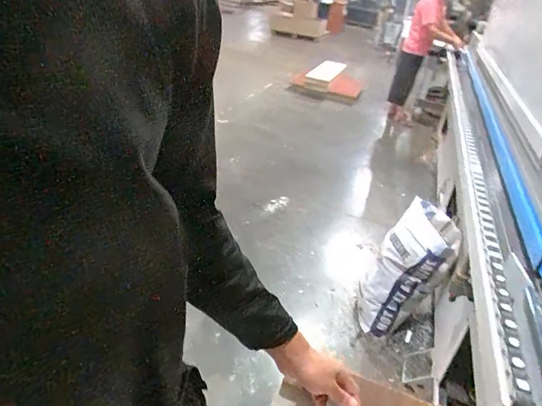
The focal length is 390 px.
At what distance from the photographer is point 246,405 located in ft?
5.087

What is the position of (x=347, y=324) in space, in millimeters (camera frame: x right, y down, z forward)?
(371, 580, 1841)

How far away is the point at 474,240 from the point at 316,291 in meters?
1.031

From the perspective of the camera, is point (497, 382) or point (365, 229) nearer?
point (497, 382)

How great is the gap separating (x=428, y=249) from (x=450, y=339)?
473mm

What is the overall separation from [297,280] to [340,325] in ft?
1.247

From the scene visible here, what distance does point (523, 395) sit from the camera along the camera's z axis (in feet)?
2.056

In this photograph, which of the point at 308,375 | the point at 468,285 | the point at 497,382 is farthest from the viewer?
the point at 468,285

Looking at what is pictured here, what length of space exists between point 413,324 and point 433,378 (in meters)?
0.390

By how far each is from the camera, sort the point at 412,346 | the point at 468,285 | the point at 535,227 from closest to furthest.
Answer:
the point at 535,227, the point at 468,285, the point at 412,346

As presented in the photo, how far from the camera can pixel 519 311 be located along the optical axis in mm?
862

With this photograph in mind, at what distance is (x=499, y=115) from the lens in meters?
1.685

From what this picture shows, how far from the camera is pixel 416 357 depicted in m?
1.650

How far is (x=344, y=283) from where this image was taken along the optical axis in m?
2.100

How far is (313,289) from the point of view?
202.5 cm

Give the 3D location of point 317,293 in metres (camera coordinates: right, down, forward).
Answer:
(0.248, 0.469, 2.001)

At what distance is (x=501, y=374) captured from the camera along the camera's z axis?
2.230ft

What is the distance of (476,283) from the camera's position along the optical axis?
3.148ft

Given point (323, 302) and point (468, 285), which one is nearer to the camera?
point (468, 285)

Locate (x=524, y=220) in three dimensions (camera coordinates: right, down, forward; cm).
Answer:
(72.8, 5.1, 106.1)

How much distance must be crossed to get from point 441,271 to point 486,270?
0.686 m

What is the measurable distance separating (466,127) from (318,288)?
1.103 meters

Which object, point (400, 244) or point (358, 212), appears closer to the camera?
point (400, 244)
